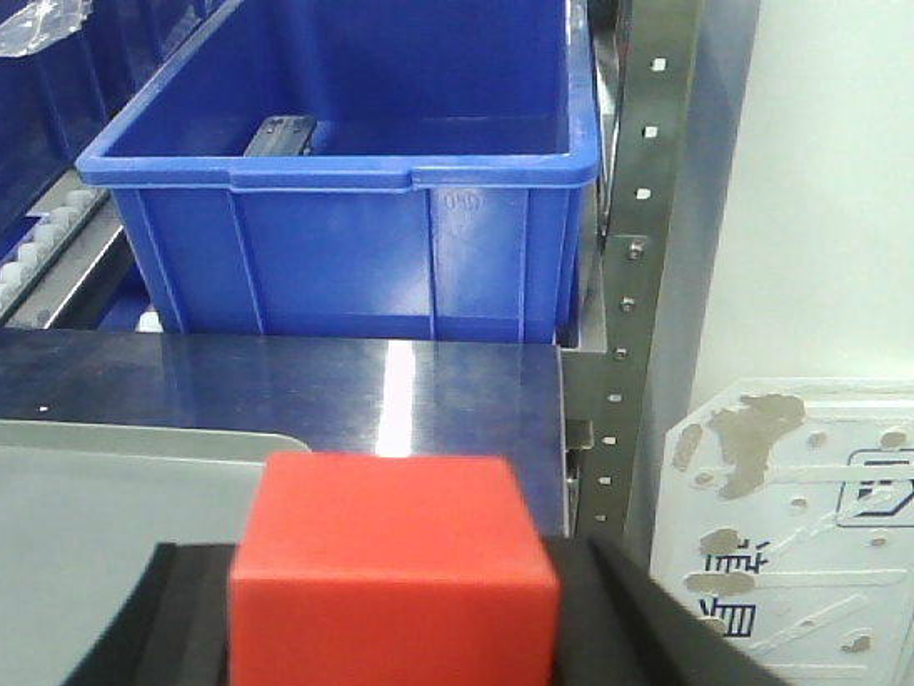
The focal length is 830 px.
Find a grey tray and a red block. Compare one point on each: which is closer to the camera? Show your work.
Grey tray: at (4, 534), depth ~ 45.0 cm
Red block: at (392, 593), depth ~ 8.1 cm
Comparison: 8.1 < 45.0
Closer to the camera: red block
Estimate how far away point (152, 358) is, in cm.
61.1
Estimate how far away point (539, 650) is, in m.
0.085
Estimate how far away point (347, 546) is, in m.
0.086
